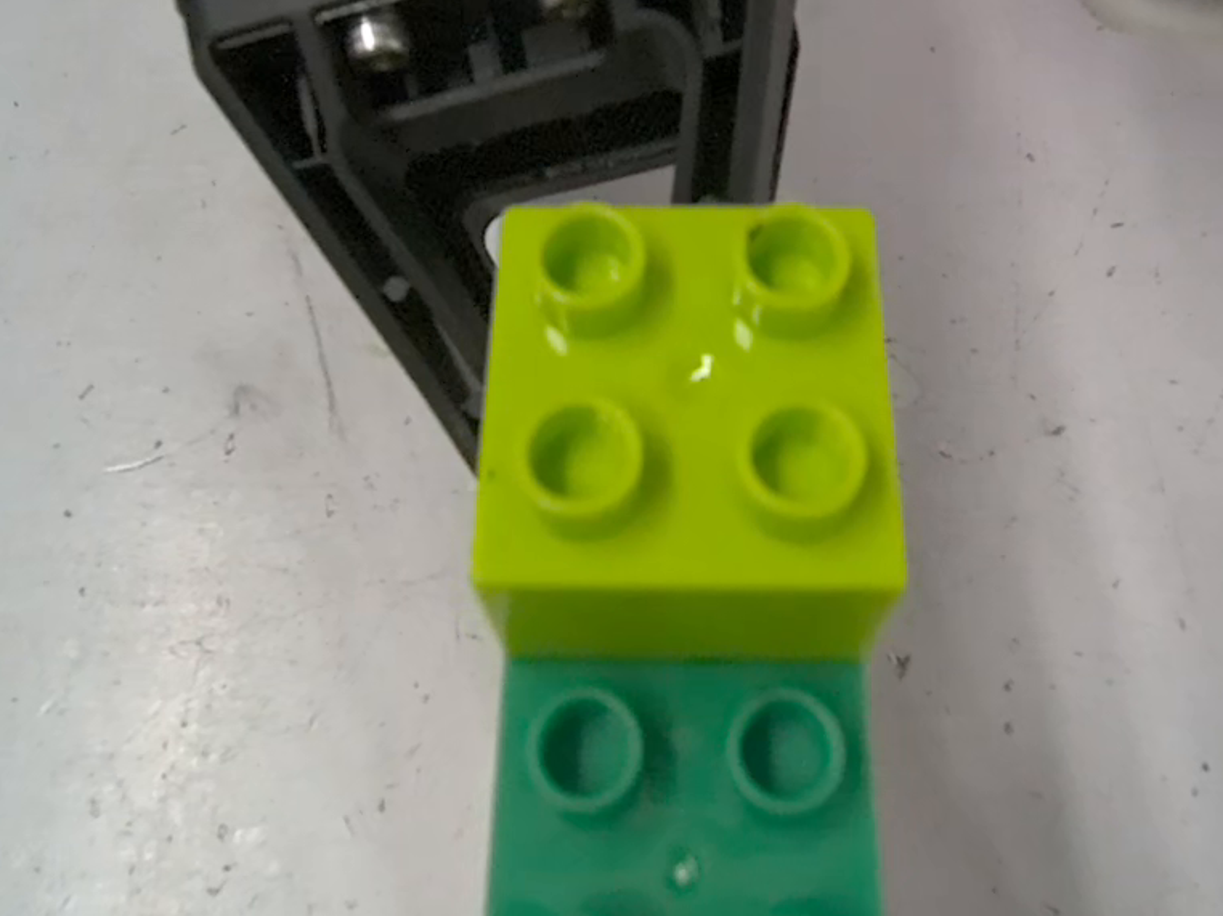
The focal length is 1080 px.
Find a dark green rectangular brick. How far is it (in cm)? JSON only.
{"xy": [679, 778], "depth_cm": 8.5}
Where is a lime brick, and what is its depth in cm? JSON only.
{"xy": [690, 451], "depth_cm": 8.3}
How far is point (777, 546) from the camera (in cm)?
8.0
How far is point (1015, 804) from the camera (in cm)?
16.6
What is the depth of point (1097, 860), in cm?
16.3
